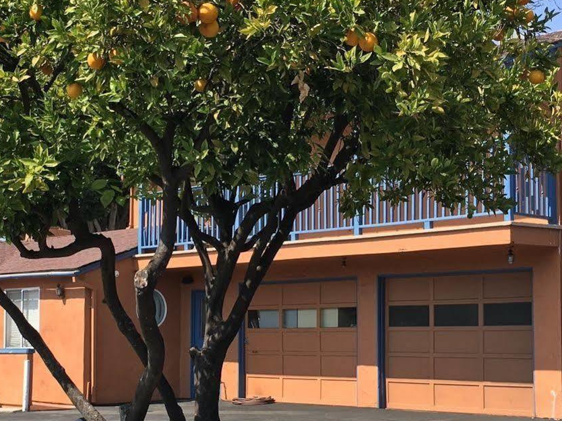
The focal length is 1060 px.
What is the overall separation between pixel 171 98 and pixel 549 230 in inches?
531

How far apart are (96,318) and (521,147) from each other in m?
16.3

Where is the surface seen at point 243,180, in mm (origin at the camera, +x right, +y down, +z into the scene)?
(-246, -190, 6861)

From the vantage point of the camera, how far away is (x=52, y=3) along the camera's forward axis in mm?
6773

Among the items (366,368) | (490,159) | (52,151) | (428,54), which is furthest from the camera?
(366,368)

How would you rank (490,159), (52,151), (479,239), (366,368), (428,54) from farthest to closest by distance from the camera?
1. (366,368)
2. (479,239)
3. (490,159)
4. (52,151)
5. (428,54)

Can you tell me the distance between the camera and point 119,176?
307 inches

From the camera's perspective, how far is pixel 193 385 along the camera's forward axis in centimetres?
2525

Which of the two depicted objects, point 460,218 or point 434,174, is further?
point 460,218

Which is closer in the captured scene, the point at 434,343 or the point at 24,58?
the point at 24,58

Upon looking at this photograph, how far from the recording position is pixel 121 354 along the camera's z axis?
23807 millimetres

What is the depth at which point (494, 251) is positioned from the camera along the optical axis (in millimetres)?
19606

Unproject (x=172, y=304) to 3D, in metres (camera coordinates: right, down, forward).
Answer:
(-2.63, 2.28, 25.29)

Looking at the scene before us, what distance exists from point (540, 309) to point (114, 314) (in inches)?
499

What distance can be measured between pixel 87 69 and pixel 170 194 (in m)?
1.10

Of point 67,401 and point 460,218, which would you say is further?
point 67,401

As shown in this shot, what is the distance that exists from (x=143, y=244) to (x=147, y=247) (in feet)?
0.63

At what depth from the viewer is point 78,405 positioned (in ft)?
24.9

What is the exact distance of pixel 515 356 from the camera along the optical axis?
64.9 feet

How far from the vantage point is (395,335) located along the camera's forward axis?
854 inches

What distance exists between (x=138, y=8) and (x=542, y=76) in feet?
11.0

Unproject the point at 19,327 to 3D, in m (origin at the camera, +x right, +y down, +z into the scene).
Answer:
(-1.88, 0.84, 7.42)

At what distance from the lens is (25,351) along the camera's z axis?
75.1ft
